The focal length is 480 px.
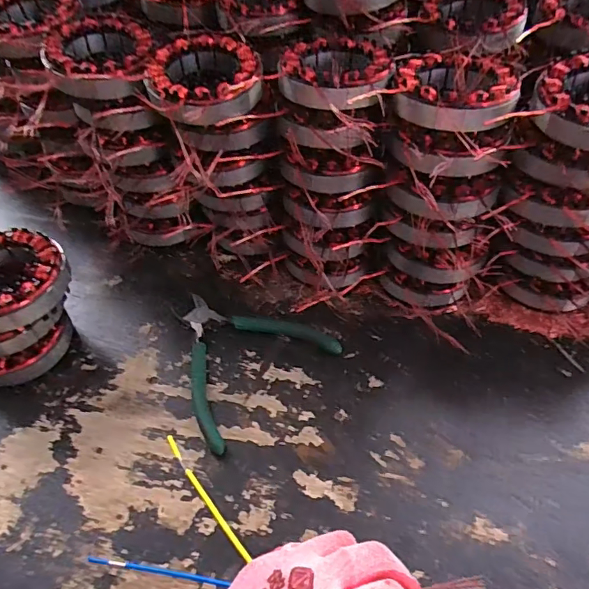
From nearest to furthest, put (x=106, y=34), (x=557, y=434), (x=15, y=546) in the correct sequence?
(x=15, y=546)
(x=557, y=434)
(x=106, y=34)

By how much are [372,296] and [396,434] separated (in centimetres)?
13.7

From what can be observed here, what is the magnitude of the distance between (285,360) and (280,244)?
0.116 meters

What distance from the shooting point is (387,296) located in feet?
1.470

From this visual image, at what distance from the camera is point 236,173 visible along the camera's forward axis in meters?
0.398

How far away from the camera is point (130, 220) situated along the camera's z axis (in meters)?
0.468

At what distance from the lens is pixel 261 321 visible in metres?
0.431

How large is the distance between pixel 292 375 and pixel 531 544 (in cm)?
20.3

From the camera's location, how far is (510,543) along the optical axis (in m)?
0.310

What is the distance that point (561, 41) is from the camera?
16.33 inches

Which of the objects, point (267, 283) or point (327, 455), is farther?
point (267, 283)

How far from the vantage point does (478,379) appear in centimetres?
38.7

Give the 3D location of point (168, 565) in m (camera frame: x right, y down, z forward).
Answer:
(-0.080, 0.173, 0.305)

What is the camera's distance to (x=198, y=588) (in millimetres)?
296

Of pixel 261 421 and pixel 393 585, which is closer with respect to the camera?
pixel 393 585

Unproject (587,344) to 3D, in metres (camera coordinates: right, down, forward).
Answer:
(0.248, 0.042, 0.404)

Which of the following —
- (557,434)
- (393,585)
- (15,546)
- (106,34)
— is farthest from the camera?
(106,34)

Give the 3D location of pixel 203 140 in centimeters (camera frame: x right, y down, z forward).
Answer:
(-7.2, -12.2, 38.0)

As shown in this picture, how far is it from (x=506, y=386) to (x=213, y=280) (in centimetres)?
27.8

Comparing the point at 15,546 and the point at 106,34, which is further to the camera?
the point at 106,34

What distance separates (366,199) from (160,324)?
212 millimetres

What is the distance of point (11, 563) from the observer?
12.02 inches

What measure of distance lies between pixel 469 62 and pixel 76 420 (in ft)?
1.335
